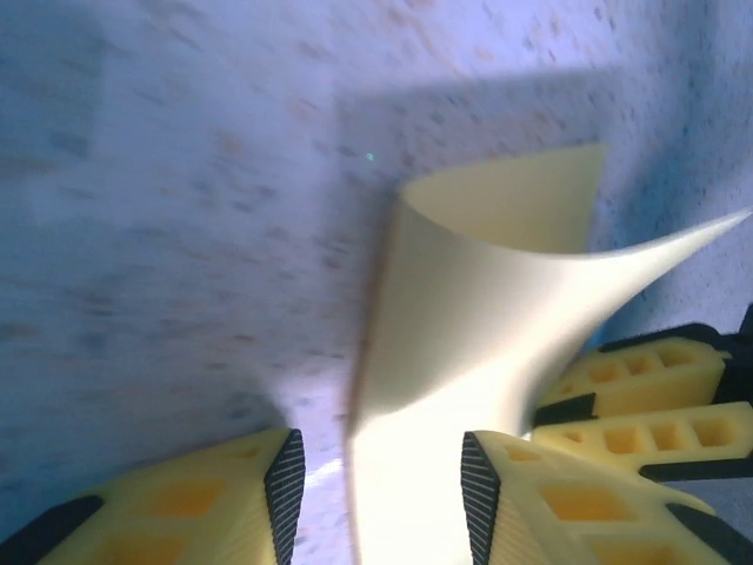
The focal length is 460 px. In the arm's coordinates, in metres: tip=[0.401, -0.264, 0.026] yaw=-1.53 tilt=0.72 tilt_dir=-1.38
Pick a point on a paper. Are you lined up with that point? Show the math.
Paper: pixel (492, 294)
Going straight down, the gripper lands at: (345, 419)
Offset right in the picture: about 0.046 m
Offset up in the picture: about 0.019 m
Picture right, in the arm's axes = (cos(yaw), sin(yaw)) = (cos(-1.53), sin(-1.53)) = (0.041, -0.999)
Picture up, in the arm's axes = (-sin(yaw), cos(yaw)) = (0.999, 0.041)
Move = offset right * picture right + offset up * picture up = 0.046 * (0.041, -0.999) + 0.019 * (0.999, 0.041) = (0.021, -0.045) m
Target = tip + move = (0.401, -0.264) + (0.021, -0.045) = (0.422, -0.309) m
Distance to move = sqrt(0.021^2 + (-0.045)^2) = 0.050 m
Lined up (within 0.02 m)? 0.050 >= 0.02, so no
